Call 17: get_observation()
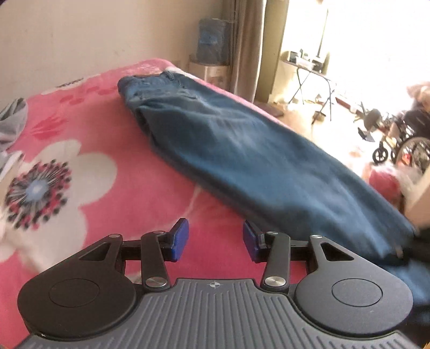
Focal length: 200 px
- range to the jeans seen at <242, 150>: 274 mm
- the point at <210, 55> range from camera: 1343 mm
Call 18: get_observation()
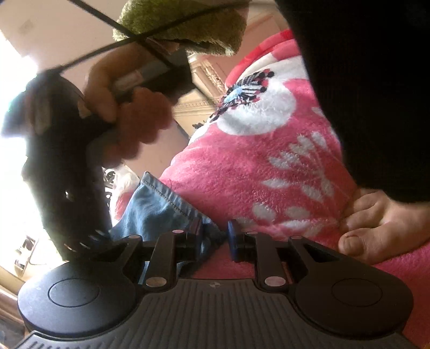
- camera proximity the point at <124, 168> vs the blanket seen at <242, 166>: the blanket seen at <242, 166>
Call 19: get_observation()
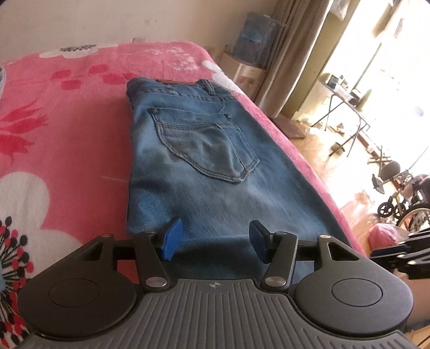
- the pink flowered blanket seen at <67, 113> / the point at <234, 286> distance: 305 mm
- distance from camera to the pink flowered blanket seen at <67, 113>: 226 mm
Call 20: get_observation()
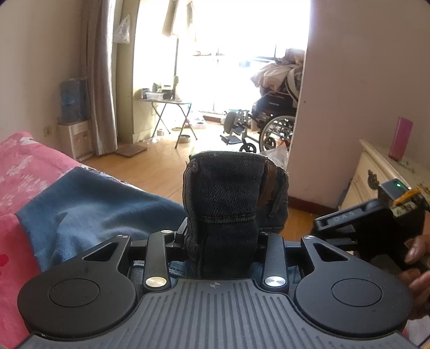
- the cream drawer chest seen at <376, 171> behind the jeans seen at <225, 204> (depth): 487 mm
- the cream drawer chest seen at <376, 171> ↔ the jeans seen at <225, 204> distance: 774 mm
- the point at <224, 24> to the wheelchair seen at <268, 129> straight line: 1804 mm
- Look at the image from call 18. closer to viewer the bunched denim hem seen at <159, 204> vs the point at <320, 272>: the point at <320, 272>
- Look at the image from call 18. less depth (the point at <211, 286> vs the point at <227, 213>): the point at <211, 286>
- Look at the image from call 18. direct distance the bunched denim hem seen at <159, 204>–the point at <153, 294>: 144 mm
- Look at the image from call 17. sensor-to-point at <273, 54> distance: 1440 mm
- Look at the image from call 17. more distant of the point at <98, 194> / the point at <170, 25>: the point at <170, 25>
